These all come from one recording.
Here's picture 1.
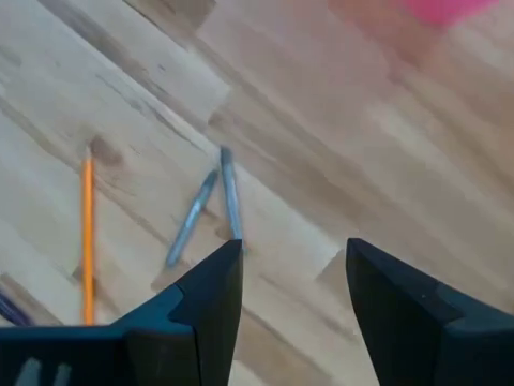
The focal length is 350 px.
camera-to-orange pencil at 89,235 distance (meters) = 0.31
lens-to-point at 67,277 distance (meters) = 0.32
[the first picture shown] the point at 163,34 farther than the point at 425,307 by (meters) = 0.21
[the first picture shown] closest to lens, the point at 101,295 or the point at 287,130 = point at 287,130
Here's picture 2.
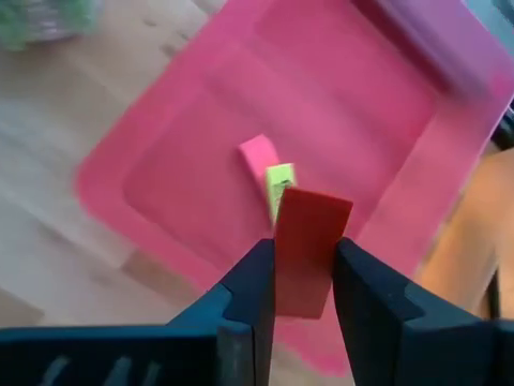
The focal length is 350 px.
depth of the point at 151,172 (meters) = 0.24
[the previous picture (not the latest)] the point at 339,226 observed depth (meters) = 0.27
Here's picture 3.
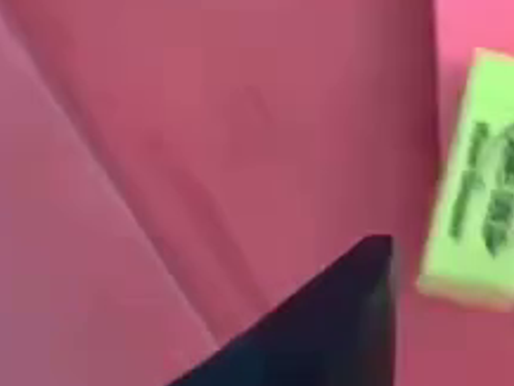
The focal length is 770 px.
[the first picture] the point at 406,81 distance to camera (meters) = 0.25
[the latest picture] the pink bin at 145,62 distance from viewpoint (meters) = 0.16
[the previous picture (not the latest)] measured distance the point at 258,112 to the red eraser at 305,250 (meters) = 0.17
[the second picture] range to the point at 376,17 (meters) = 0.29
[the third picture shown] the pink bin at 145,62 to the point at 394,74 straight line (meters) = 0.05
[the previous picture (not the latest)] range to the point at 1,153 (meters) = 0.22
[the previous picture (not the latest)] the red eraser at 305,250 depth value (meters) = 0.10
